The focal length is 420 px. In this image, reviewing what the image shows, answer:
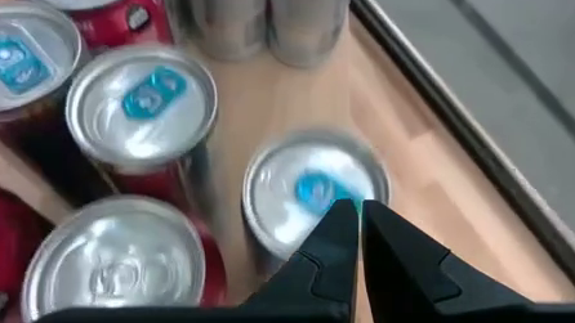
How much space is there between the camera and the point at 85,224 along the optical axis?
148 mm

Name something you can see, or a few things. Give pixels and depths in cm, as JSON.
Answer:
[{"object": "blue-tabbed can", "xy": [304, 191], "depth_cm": 15.7}]

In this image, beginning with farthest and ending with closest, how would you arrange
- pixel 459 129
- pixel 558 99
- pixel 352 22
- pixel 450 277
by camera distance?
1. pixel 558 99
2. pixel 352 22
3. pixel 459 129
4. pixel 450 277

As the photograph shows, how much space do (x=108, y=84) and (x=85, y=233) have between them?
0.180 feet

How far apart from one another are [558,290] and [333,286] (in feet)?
1.52

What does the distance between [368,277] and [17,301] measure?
120mm

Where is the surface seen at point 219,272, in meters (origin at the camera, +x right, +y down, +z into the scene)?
(-0.023, 0.039, 0.152)

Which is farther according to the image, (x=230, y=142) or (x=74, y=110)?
(x=230, y=142)

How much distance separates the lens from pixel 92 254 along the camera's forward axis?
145 mm

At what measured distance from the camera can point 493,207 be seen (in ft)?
1.48

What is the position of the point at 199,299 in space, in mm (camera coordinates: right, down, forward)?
(-28, 44, 140)

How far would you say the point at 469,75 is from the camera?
159.5 centimetres

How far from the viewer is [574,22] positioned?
1.77 m

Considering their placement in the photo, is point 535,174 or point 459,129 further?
point 535,174

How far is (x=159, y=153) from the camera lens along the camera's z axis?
151 millimetres

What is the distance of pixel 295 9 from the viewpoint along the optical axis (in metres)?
0.28

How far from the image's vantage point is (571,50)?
5.559 ft

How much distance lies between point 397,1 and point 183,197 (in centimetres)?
178.3
